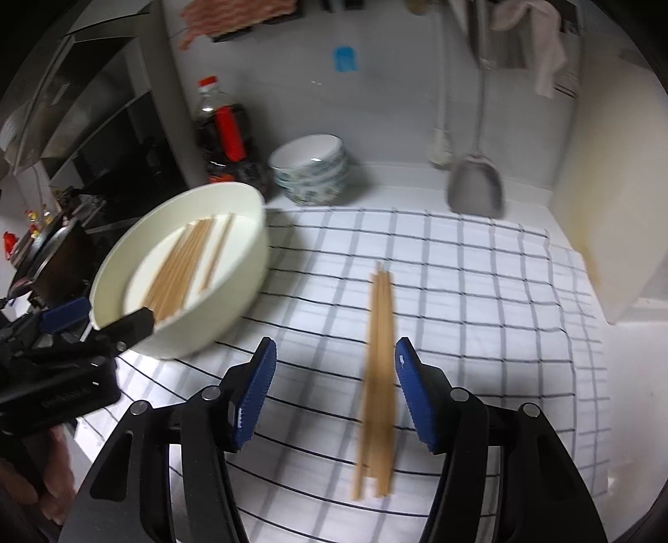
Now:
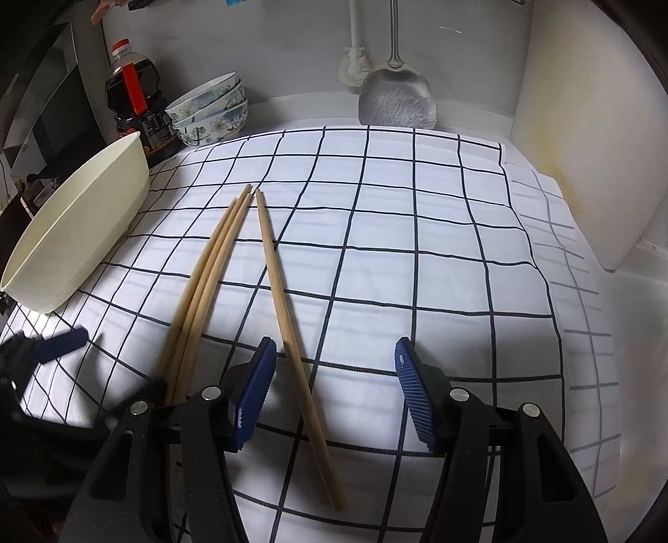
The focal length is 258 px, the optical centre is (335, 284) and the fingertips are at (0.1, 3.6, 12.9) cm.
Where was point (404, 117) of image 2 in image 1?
[481, 203]
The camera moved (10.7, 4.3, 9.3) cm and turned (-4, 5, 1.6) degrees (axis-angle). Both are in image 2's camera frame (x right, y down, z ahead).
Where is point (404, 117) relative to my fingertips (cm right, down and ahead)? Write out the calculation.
Same point in image 1: (481, 203)
Lens distortion: too large to triangulate
Estimated depth: about 24.0 cm
Right of the camera: about 7.8 cm
Down from the camera: about -19.0 cm
From the fingertips = (right, down, depth) - fingertips = (7.8, -19.0, 24.0) - (0.1, 3.6, 12.9) = (7.7, -22.6, 11.1) cm
Would closing now pinch that exact spot? no
